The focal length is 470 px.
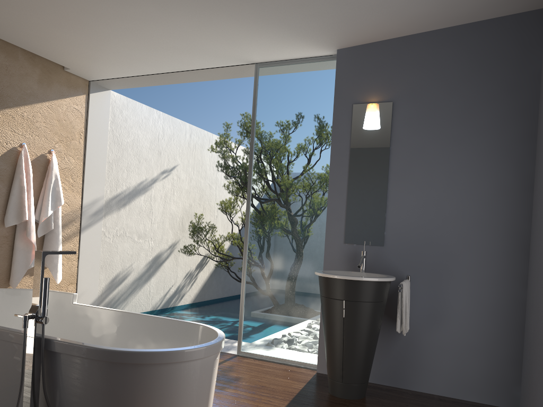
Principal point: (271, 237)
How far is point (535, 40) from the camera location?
3675 millimetres

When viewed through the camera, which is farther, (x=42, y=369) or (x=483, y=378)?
(x=483, y=378)

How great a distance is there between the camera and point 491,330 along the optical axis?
12.3ft

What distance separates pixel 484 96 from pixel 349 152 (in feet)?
3.89

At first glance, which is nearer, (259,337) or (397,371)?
(397,371)

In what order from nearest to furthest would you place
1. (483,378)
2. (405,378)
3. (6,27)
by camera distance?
1. (483,378)
2. (405,378)
3. (6,27)

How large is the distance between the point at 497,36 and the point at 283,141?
2.03 m

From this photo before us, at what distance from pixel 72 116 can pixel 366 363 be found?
4.36 meters

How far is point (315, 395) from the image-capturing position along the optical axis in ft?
12.2

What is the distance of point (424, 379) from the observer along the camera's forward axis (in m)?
3.96

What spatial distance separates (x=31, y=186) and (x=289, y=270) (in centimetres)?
288

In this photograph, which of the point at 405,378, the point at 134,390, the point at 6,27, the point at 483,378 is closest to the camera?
the point at 134,390

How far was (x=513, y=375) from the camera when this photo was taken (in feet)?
12.1

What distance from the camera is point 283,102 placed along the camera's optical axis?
4.68 m

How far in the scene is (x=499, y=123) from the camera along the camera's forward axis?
3767mm

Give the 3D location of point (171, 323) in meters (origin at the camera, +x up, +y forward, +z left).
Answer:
(-0.57, 3.14, 0.67)

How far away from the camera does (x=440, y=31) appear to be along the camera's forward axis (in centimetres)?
397

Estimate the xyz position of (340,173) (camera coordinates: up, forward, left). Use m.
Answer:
(0.59, 4.30, -0.63)

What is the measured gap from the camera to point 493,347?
12.3 ft

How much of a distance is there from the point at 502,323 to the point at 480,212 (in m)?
0.90

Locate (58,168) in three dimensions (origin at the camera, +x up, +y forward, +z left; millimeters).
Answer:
(786, 5320, 2421)

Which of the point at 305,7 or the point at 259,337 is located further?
the point at 259,337

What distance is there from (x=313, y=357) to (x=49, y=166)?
359cm
